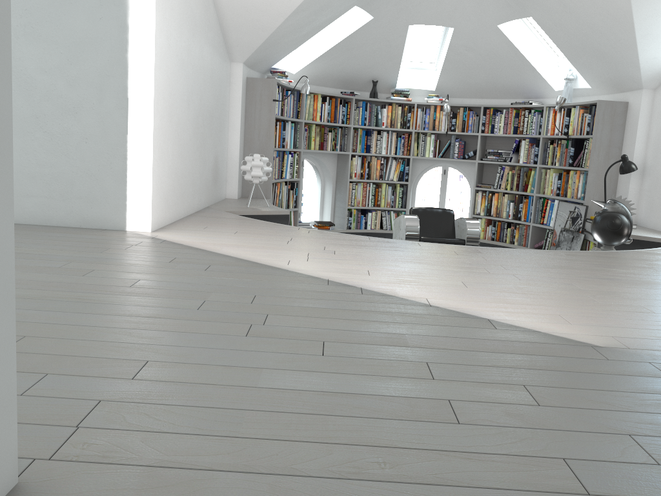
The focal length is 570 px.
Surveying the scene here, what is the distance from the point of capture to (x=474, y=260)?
3539 millimetres

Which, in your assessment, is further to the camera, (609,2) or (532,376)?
(609,2)

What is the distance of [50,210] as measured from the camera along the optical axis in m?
3.80

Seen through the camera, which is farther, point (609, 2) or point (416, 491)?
point (609, 2)

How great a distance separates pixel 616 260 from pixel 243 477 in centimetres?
351

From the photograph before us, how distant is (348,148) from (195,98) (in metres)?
3.63

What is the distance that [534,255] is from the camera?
12.7 feet

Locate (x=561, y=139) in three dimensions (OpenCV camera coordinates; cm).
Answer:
(294, -116, 727)

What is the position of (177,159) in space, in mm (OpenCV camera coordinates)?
(-1159, -537, 4327)

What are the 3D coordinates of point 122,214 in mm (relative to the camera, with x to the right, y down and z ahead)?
(-1377, -111, 3796)

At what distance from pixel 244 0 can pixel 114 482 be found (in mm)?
4852

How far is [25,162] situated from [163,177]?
34.4 inches

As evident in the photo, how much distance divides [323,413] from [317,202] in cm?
1736

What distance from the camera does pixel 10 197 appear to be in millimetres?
949

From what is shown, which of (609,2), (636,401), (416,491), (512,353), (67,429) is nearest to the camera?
(416,491)

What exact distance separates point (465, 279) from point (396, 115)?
561cm

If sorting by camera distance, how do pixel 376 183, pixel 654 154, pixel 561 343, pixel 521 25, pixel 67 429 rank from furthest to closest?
pixel 376 183
pixel 521 25
pixel 654 154
pixel 561 343
pixel 67 429

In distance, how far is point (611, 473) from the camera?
3.91ft

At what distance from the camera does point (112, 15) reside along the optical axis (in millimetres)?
3614

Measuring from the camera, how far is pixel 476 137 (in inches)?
329

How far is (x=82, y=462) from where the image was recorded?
3.63ft

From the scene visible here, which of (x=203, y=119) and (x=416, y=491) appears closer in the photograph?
(x=416, y=491)

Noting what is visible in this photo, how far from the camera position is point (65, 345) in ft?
5.58
